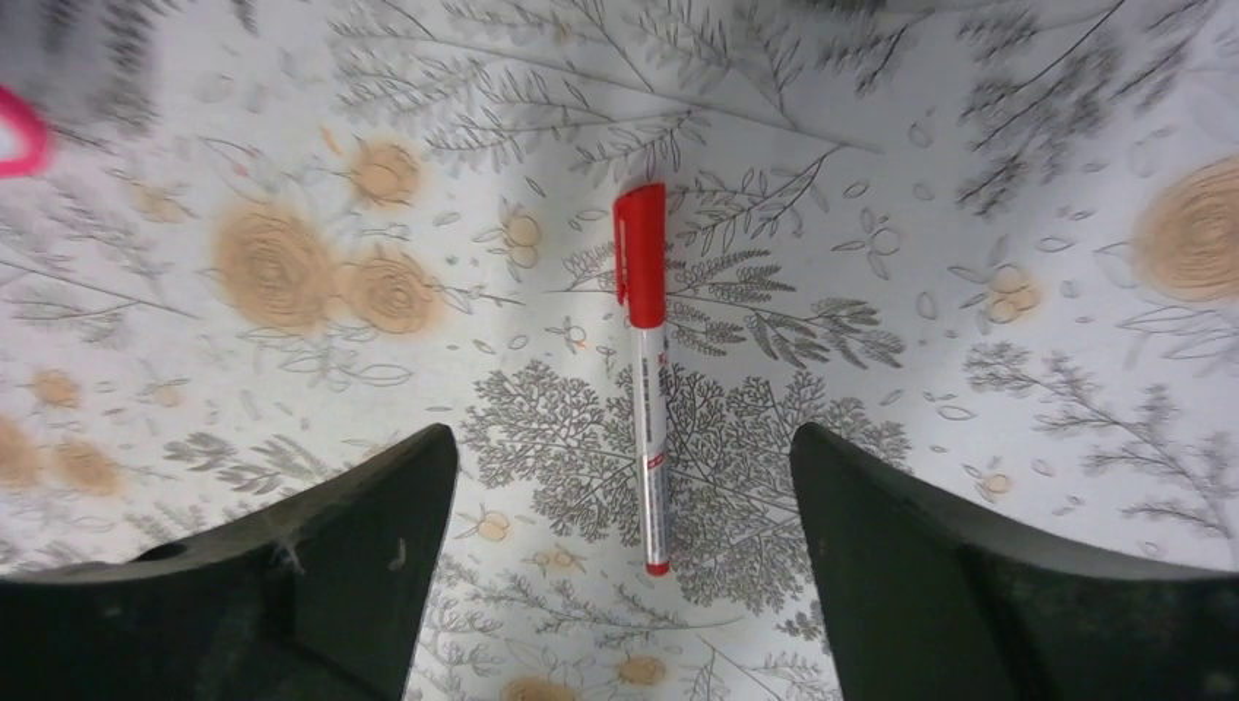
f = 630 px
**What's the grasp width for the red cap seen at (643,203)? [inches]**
0.6 in

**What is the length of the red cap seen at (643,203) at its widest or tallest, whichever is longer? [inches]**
1.7 in

